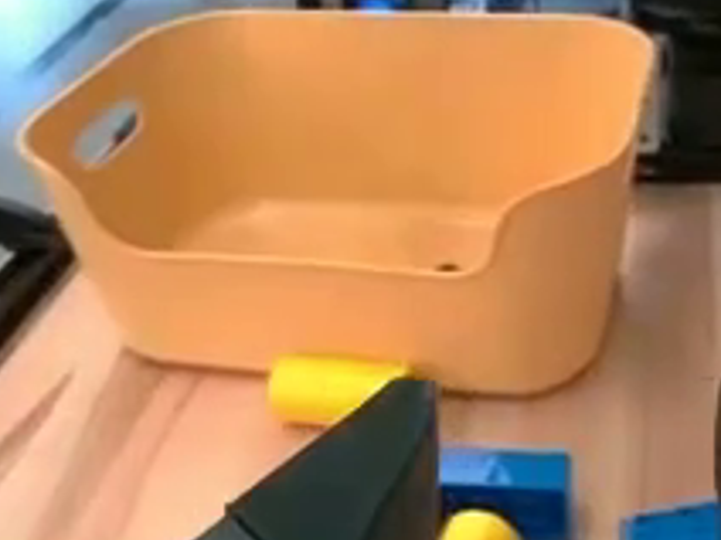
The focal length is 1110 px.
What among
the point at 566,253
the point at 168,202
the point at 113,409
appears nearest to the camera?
the point at 566,253

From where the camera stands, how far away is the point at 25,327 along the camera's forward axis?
1.971ft

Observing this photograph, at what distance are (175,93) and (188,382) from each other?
0.171 m

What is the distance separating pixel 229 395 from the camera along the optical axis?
53.0cm

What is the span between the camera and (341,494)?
80 mm

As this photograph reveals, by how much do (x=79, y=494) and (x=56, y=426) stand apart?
0.052 m

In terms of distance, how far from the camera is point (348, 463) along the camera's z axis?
0.085m

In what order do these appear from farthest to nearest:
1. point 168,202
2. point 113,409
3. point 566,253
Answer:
point 168,202
point 113,409
point 566,253

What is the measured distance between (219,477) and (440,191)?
225 millimetres

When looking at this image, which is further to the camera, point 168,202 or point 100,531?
point 168,202

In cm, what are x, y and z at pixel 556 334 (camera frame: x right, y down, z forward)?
(8.6, 2.8, 47.7)

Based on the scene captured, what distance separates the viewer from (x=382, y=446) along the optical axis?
0.290 ft

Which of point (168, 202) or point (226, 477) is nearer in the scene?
point (226, 477)

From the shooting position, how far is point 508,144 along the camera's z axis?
1.977 ft

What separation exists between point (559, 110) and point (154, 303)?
0.231 metres

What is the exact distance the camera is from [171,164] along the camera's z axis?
62.6cm

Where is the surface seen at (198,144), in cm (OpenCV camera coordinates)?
(-9.0, -7.2, 63.8)

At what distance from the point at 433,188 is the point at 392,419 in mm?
540

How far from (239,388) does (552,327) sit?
15.5 cm

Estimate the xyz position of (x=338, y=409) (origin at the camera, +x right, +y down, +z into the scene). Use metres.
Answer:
(-0.008, 0.060, 0.485)

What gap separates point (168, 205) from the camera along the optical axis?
626 millimetres

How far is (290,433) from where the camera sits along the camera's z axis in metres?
0.503
